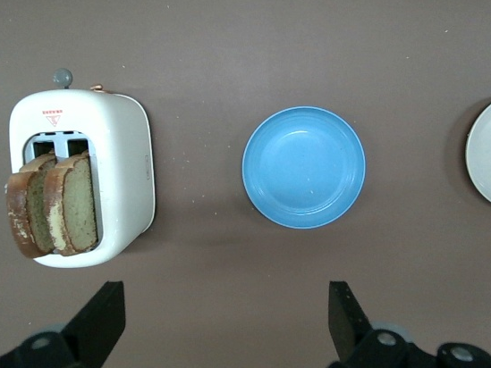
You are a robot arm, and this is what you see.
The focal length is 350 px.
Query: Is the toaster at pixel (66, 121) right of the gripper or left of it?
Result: Left
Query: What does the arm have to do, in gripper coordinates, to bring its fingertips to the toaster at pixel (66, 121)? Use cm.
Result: 20.9 cm left / 8.3 cm up / 25.5 cm forward
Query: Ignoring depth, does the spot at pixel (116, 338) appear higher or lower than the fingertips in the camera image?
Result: Lower
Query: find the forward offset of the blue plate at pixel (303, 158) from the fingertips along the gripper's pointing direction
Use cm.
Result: 41.3 cm
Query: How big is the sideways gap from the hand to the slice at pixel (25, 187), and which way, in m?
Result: 0.224 m left
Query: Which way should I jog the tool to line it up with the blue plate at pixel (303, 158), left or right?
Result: Right
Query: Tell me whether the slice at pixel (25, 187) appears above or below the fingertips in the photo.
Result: Above
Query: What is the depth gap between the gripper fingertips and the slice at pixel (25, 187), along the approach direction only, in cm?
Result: 19.6 cm
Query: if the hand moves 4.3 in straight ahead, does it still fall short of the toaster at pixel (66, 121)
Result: Yes
